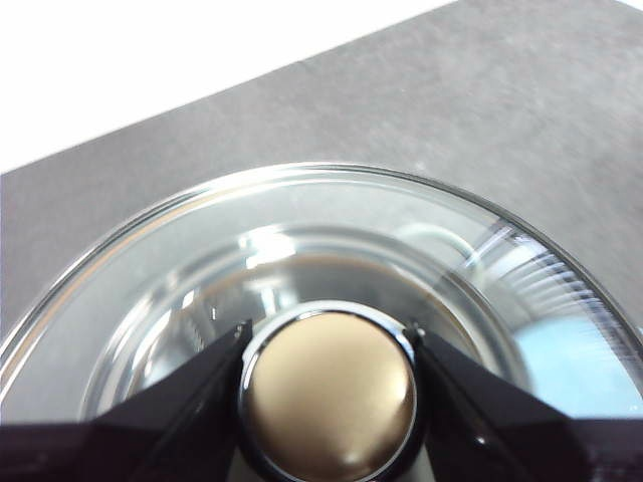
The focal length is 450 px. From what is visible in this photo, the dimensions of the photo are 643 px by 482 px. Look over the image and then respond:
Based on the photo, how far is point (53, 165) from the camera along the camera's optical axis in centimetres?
55.6

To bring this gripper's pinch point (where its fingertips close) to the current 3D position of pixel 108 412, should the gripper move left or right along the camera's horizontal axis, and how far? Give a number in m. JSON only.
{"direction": "left", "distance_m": 0.040}

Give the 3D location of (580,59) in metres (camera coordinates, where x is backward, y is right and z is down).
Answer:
(-0.666, 0.365, -0.265)

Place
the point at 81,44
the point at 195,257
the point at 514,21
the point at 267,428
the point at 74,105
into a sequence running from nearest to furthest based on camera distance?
the point at 267,428 → the point at 195,257 → the point at 81,44 → the point at 74,105 → the point at 514,21

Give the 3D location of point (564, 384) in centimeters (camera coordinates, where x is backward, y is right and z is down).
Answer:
(-14.9, 7.6, 4.6)

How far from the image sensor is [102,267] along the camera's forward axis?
6.67 inches

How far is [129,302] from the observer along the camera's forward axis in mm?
167

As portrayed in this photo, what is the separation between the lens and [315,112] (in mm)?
605

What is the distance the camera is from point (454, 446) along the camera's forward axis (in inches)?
3.66

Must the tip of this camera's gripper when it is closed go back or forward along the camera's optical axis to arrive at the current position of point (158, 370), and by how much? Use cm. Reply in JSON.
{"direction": "forward", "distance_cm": 2.6}

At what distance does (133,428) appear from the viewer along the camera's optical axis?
70 millimetres

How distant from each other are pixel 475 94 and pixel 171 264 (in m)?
0.56

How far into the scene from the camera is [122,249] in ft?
0.57

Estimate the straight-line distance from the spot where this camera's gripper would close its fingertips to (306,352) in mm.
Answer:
30

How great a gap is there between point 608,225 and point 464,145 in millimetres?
180

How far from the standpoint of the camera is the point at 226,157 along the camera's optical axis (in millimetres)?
555

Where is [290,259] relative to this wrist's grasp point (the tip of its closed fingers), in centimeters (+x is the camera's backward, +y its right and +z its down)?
(-4.9, -1.5, -2.0)

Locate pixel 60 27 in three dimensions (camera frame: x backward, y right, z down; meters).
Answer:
(-0.486, -0.285, -0.228)

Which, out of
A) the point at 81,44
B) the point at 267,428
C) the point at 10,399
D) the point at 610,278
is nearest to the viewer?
the point at 267,428

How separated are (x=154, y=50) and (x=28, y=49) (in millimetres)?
134

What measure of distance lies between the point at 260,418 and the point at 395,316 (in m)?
0.09

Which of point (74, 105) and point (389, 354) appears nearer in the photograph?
point (389, 354)

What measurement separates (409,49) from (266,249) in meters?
0.61

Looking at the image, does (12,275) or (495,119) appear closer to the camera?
(12,275)

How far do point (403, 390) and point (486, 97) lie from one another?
596 millimetres

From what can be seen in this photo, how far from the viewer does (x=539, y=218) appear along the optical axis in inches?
19.13

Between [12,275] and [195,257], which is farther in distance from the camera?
[12,275]
